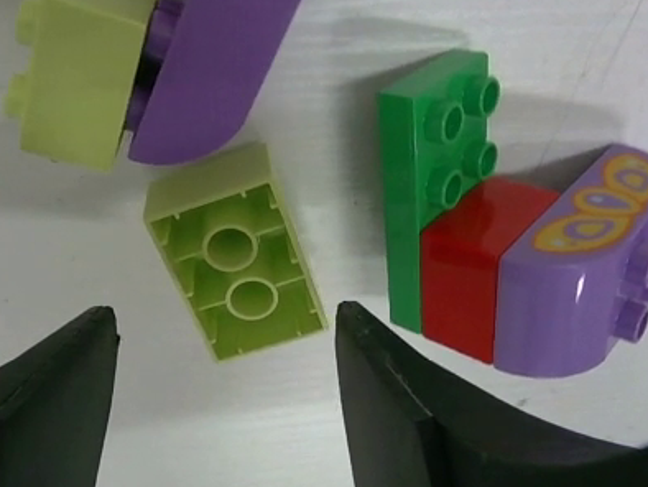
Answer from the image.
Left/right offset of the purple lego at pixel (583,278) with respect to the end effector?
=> right by 2.9 inches
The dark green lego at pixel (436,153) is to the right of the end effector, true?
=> yes
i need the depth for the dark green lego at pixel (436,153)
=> roughly 5.7 inches
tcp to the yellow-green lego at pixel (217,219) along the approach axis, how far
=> roughly 0.7 inches
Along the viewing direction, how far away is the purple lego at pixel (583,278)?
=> roughly 5.2 inches
